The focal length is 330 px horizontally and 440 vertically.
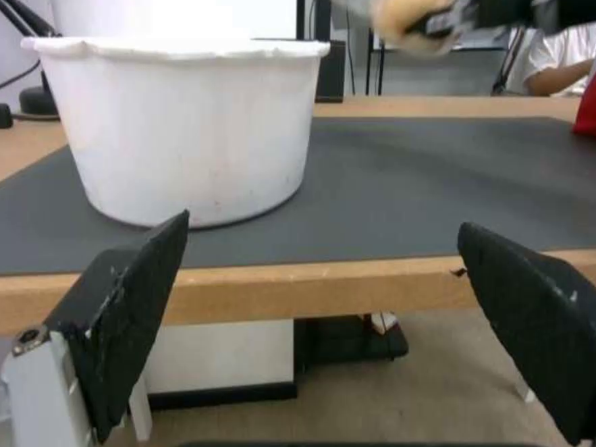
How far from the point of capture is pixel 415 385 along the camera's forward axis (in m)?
1.16

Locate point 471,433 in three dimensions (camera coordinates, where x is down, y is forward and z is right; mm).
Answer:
(501, 1027, 553)

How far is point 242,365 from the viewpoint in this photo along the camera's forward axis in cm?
106.0

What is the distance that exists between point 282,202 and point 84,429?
226 mm

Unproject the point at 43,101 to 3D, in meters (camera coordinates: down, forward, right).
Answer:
(-0.155, 0.548, -0.432)

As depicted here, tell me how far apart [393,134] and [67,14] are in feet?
2.38

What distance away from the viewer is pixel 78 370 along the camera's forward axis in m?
0.07

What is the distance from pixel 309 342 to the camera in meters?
1.22

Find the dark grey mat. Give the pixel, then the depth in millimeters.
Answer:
(411,181), 333 millimeters

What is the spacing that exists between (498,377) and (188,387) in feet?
3.66

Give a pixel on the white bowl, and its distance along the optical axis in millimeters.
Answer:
[182,119], 202 millimeters

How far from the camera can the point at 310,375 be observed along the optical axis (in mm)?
1187

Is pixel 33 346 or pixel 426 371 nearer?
pixel 33 346

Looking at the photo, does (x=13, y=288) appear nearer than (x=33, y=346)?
No

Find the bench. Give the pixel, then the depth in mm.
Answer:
[324,289], 213 mm

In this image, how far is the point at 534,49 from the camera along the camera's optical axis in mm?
1818

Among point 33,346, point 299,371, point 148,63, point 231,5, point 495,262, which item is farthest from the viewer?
point 299,371

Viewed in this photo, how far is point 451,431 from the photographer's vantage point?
1028mm

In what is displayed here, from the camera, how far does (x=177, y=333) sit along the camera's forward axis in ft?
3.29

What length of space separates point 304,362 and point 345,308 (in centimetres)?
102.0
